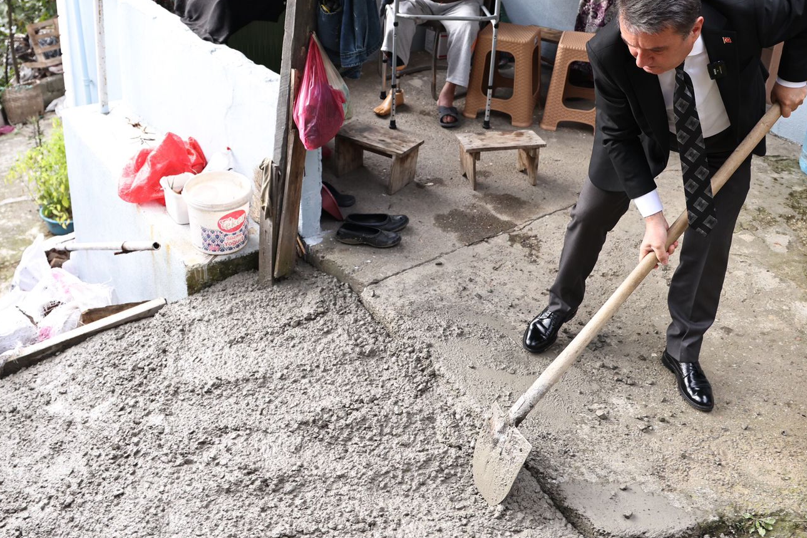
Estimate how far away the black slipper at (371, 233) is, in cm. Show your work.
Edge pixels: (336, 230), (399, 242)
True size across the view ≈ 37.1 cm
Apparent size = sqrt((399 - 336)^2 + (242 - 230)^2) = 64 px
Focal length ≈ 890 px
Distance = focal length * true size / apparent size = 890 * 37.1 / 64 = 515.9 cm
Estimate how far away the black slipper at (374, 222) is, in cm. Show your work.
Edge pixels: (346, 219), (408, 224)
True size across the view ≈ 36.8 cm
Apparent size = sqrt((408 - 346)^2 + (224 - 219)^2) = 62 px
Distance = focal length * true size / apparent size = 890 * 36.8 / 62 = 528.3 cm
